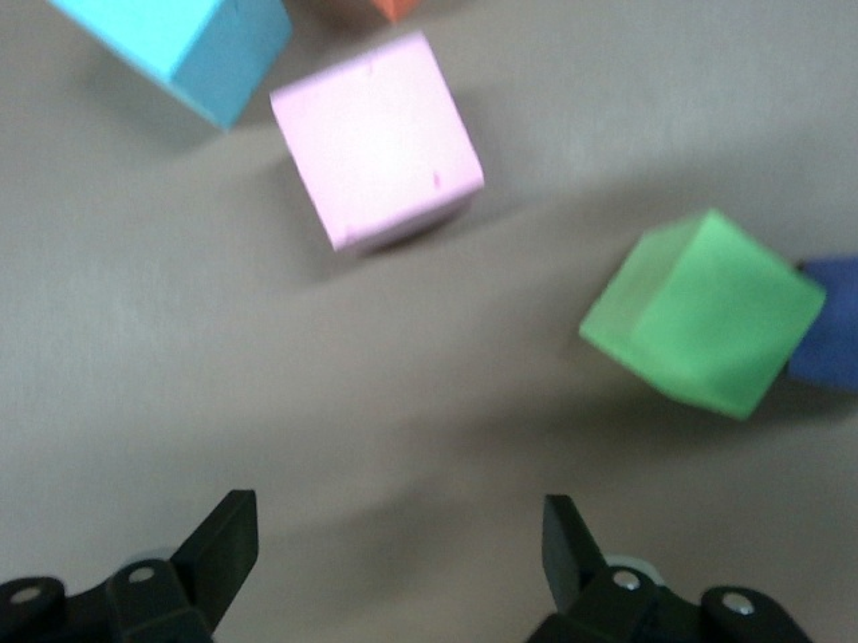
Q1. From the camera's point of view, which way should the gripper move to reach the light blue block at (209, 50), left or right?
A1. left

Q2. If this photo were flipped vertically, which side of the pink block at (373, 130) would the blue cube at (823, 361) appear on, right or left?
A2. right

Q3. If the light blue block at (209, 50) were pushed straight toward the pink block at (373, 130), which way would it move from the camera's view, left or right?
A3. right

